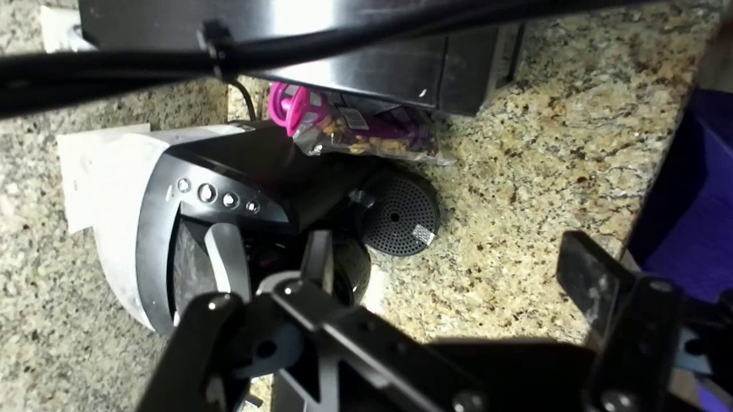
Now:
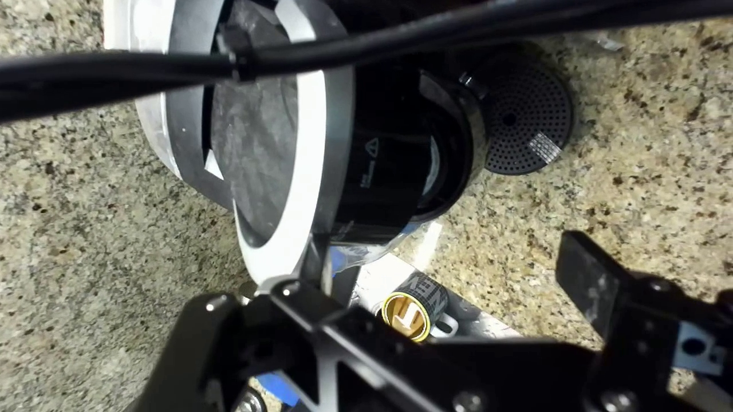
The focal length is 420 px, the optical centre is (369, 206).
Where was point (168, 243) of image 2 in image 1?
[138, 362]
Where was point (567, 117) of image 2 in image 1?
[433, 212]
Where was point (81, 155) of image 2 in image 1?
[59, 316]
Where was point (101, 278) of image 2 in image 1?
[85, 410]
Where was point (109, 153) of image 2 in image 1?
[81, 307]
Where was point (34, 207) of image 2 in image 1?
[25, 369]
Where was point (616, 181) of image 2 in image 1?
[479, 247]
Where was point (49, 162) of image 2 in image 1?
[34, 331]
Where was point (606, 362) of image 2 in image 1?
on the gripper
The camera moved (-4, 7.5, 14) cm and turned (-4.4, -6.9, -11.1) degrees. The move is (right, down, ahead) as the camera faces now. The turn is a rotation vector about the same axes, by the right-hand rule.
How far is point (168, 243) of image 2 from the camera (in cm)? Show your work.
Match in image 1: (138, 362)
Lens distortion: small
Corrected for the turn = (138, 362) rotated by (4.4, 6.9, 11.1) degrees = (184, 280)
Shift in y = 280 - 243 = 37 px
Pixels from centre = 280 - 206 = 74 px
Depth = (focal length * move down - pixels from centre * move ahead) / shift = (420 * 7.5 - 74 * 14) / 37 = (3150 - 1036) / 37 = 2114 / 37 = 57.1 cm
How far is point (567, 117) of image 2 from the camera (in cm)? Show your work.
Match in image 1: (433, 212)
Lens distortion: small
Corrected for the turn = (433, 212) rotated by (4.4, 6.9, 11.1) degrees = (486, 197)
Shift in x = 486 - 567 = -81 px
Pixels from centre = 486 - 369 = 117 px
Depth = (focal length * move right - pixels from centre * move ahead) / shift = (420 * (-4) - 117 * 14) / (-81) = (-1680 - 1638) / (-81) = -3318 / (-81) = 41.0 cm
